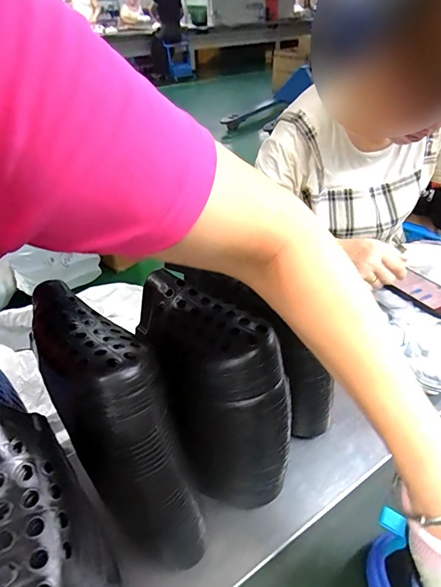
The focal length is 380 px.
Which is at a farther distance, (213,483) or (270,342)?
(213,483)

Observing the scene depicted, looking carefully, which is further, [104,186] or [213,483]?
[213,483]

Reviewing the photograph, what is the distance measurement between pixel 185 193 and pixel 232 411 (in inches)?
8.75

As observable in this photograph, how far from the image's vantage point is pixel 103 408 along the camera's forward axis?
28.0 centimetres

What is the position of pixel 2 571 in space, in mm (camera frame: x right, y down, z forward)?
(-115, 147, 200)

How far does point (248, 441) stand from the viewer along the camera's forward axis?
36.6cm

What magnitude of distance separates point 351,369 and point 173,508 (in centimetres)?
21.0

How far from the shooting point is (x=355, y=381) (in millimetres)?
260

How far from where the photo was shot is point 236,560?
406mm

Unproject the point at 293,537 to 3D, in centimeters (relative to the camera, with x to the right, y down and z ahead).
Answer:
(8.1, 27.2, 42.1)

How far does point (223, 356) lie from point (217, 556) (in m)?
0.241

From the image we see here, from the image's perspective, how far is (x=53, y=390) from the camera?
13.22 inches

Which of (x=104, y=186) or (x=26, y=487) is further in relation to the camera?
(x=26, y=487)

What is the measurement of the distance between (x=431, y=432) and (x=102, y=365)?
231mm

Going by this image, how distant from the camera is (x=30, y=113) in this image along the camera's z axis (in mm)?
152

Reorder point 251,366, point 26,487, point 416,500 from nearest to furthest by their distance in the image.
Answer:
point 26,487 < point 416,500 < point 251,366

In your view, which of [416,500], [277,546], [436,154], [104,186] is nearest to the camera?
[104,186]

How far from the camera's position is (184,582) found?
15.48 inches

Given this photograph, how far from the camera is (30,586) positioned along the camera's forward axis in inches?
7.73

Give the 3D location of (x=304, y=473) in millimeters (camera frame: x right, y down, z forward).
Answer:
(105, 225, 472)

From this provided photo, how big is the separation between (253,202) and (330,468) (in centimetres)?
38.1

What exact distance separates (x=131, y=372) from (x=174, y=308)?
10.6 cm

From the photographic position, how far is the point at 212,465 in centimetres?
40.7
